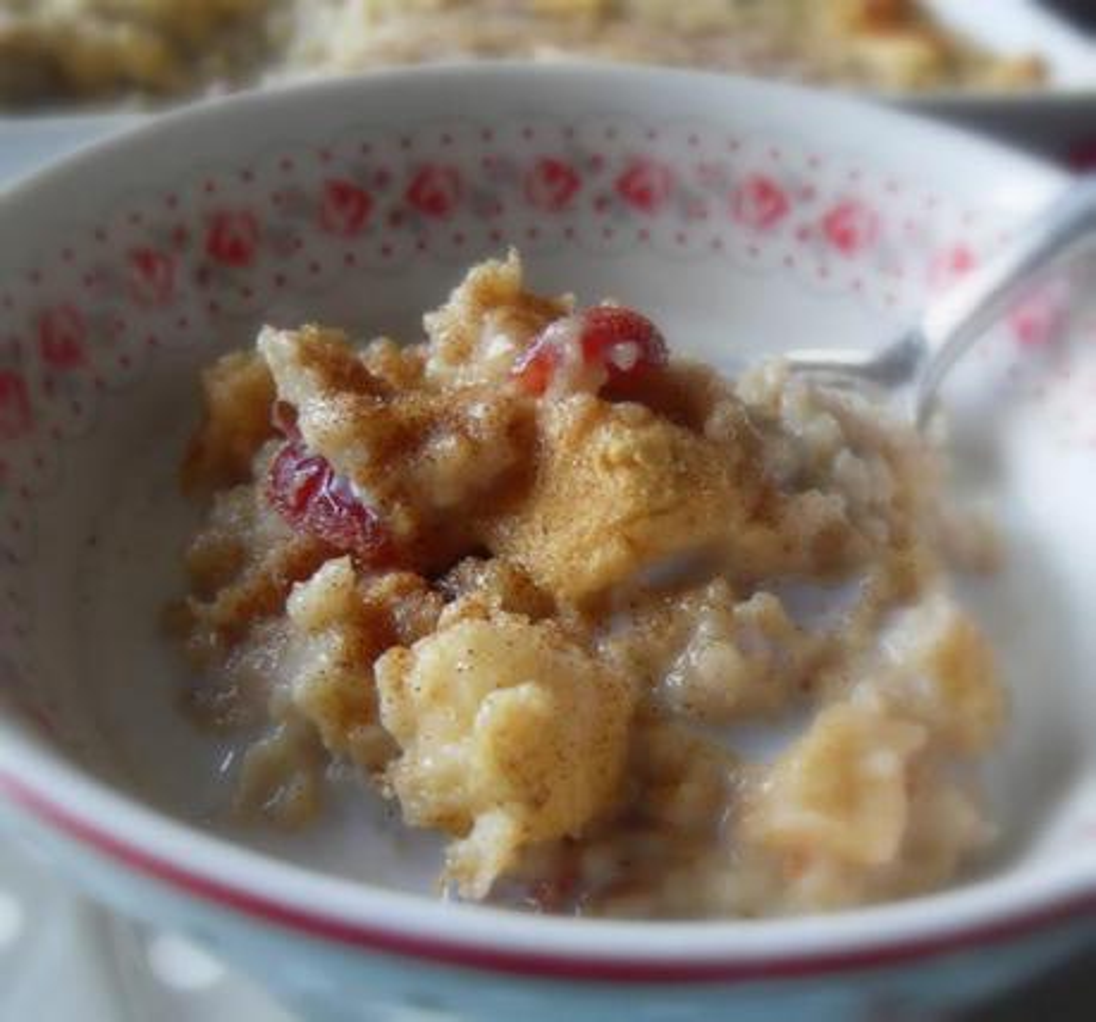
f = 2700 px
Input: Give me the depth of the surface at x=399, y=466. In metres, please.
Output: I'd estimate 0.287 m.
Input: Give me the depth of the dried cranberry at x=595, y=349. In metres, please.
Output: I'd estimate 0.287 m.
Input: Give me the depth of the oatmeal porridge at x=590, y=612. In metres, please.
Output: I'd estimate 0.280 m.
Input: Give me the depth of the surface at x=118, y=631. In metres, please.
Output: I'd estimate 0.298 m.
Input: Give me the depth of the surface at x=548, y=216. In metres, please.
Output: I'd estimate 0.353 m.
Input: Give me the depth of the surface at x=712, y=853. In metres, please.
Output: I'd estimate 0.264 m.
